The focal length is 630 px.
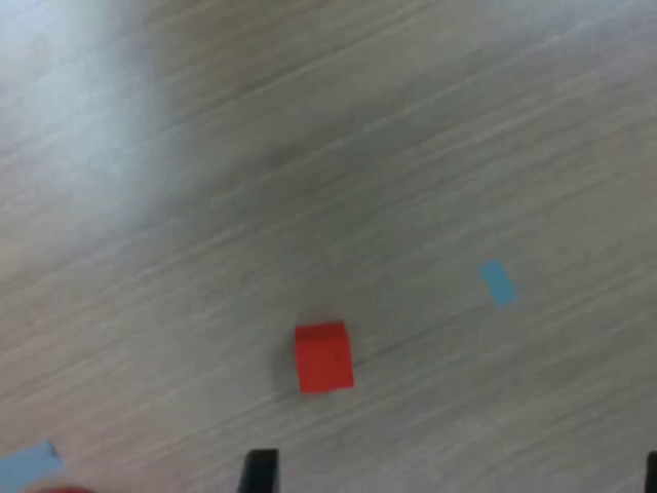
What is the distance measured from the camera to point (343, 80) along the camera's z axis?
0.970ft

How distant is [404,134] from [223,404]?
16.2 cm

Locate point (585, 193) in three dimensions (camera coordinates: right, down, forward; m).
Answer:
(0.127, -0.027, 0.311)

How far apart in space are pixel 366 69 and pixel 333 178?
0.053m

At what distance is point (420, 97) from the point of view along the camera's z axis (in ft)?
0.981

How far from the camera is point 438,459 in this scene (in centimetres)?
32.9

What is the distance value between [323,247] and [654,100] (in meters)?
0.175

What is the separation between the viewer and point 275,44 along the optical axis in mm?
291

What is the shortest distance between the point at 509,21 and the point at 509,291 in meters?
0.130

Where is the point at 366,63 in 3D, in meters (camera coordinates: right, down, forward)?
(0.018, -0.087, 0.295)

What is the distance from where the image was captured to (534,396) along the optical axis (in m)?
0.327

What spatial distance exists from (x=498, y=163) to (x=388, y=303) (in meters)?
0.087

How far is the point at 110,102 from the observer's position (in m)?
0.291

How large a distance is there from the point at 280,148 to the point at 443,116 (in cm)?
8.0

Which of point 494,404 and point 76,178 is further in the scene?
point 494,404

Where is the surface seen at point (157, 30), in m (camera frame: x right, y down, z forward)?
(-0.077, -0.099, 0.288)

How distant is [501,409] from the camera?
32.7 cm

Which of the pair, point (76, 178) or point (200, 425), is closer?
point (76, 178)

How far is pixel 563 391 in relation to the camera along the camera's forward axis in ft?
1.073

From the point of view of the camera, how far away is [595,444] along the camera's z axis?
0.333 metres

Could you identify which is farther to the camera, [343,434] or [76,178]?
[343,434]
